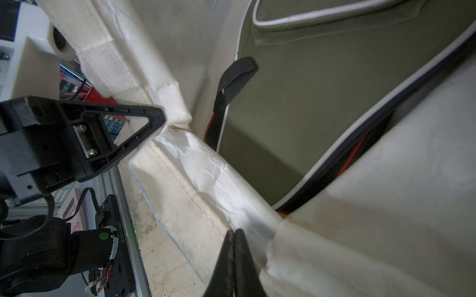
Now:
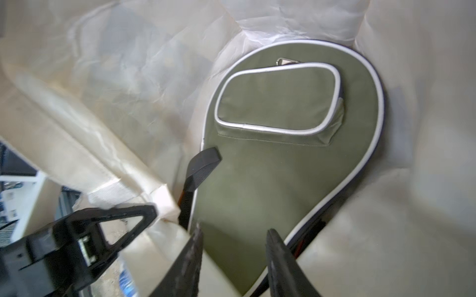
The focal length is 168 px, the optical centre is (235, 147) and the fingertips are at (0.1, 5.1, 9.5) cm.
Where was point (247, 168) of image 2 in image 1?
[291, 72]
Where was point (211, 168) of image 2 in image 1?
[245, 80]
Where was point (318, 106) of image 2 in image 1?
out of view
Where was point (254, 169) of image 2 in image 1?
[301, 71]
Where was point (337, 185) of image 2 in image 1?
[424, 64]
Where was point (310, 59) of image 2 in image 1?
out of view
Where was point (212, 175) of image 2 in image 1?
[246, 88]
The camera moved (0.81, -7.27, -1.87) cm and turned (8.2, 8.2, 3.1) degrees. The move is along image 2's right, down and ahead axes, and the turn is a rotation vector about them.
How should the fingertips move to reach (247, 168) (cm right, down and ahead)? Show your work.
In image 1: (291, 72)
Lens distortion: small
Without the rotation = (291, 72) rotated by (-8.2, -8.2, -3.1) degrees = (260, 99)
Shift in y = 99 - 168 = -69 px
Pixels from centre = 99 - 147 = -48 px
Depth = (focal length · move down - pixels from centre · move ahead) / shift = (168 · (-7.27) - (-48) · (-1.87)) / (-69) = (-1221.36 - 89.76) / (-69) = -1311.12 / (-69) = 19.0 cm
Right of the camera = (x - centre x) · depth / focal length = (247 - 235) · 19.0 / 168 = 1.4 cm
Down from the camera = (y - centre y) · depth / focal length = (168 - 147) · 19.0 / 168 = 2.4 cm
From the fingertips = (right, down, depth) - fingertips = (1.4, 2.4, 19.0) - (0.1, 5.1, 9.5) = (1.3, -2.7, 9.5) cm
Between the fingers? no
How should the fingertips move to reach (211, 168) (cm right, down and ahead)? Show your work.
In image 1: (245, 80)
Lens distortion: small
Without the rotation = (245, 80) rotated by (-8.2, -8.2, -3.1) degrees = (218, 107)
Shift in y = 107 - 168 = -61 px
Pixels from centre = 107 - 147 = -40 px
Depth = (focal length · move down - pixels from centre · move ahead) / shift = (168 · (-7.27) - (-40) · (-1.87)) / (-61) = (-1221.36 - 74.8) / (-61) = -1296.16 / (-61) = 21.2 cm
Right of the camera = (x - centre x) · depth / focal length = (211 - 235) · 21.2 / 168 = -3.0 cm
Down from the camera = (y - centre y) · depth / focal length = (168 - 147) · 21.2 / 168 = 2.6 cm
From the fingertips = (right, down, depth) - fingertips = (-3.0, 2.6, 21.2) - (0.1, 5.1, 9.5) = (-3.1, -2.5, 11.7) cm
Between the fingers? no
